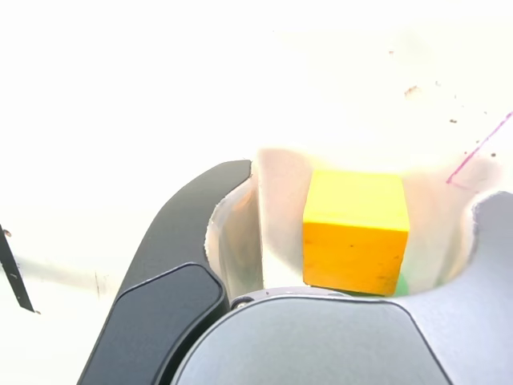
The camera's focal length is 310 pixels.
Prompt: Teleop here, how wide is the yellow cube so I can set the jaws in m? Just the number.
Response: 0.040

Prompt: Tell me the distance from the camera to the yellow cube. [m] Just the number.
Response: 0.123

